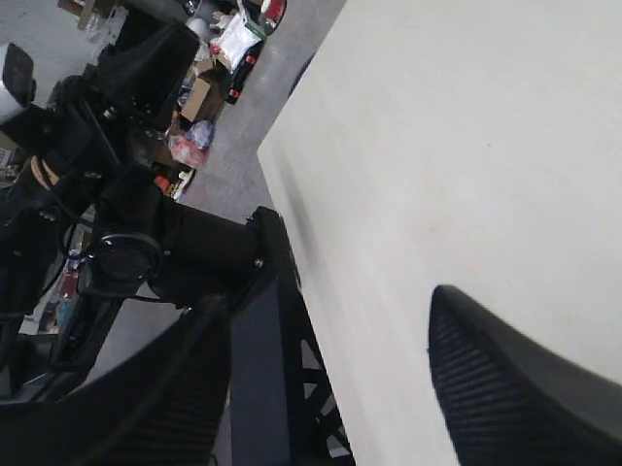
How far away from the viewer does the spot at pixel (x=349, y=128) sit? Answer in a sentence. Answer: That's 46.1 cm.
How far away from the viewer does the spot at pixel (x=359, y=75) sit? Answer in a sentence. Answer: That's 47.7 cm.
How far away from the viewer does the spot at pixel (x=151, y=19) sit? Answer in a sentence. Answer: That's 291.9 cm.
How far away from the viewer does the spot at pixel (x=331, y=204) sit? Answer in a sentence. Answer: That's 44.2 cm.
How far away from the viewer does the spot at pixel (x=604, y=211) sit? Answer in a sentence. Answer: That's 24.1 cm.
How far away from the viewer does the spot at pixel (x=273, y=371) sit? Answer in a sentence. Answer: That's 41.9 cm.
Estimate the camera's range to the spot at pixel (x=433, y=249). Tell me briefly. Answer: 32.5 cm from the camera.
